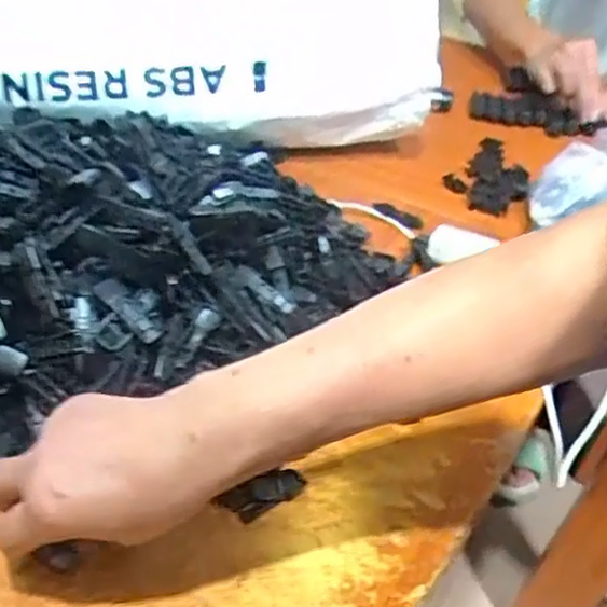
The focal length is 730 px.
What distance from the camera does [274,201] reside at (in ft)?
1.990

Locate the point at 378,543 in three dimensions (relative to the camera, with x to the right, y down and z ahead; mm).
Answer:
(46, 147, 436)

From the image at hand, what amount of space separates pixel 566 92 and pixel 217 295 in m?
0.639

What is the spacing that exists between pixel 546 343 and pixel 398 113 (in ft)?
1.716

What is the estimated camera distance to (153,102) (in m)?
0.727

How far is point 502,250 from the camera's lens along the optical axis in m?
0.379

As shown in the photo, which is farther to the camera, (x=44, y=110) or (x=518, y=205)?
(x=518, y=205)

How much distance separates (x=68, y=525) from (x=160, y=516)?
4.4 centimetres

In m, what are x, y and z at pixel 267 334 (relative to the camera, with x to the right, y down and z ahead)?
(-0.026, 0.023, 0.508)

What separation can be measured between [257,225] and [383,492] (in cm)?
22.2

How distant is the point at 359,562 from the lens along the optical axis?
0.424 meters

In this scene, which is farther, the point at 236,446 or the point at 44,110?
the point at 44,110

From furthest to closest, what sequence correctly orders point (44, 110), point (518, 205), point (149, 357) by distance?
1. point (518, 205)
2. point (44, 110)
3. point (149, 357)

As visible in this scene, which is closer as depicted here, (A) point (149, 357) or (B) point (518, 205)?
(A) point (149, 357)

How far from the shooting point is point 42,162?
0.521m

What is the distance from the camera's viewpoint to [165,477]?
0.328m

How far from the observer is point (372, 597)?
0.406 m

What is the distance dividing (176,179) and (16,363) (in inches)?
8.16

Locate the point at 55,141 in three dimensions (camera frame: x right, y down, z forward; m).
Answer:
(-0.184, -0.117, 0.543)

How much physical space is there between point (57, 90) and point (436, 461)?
0.488 metres

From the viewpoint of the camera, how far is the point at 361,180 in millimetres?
857

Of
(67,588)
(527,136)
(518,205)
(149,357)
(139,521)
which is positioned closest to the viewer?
(139,521)

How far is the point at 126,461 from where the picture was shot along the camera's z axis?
13.07 inches
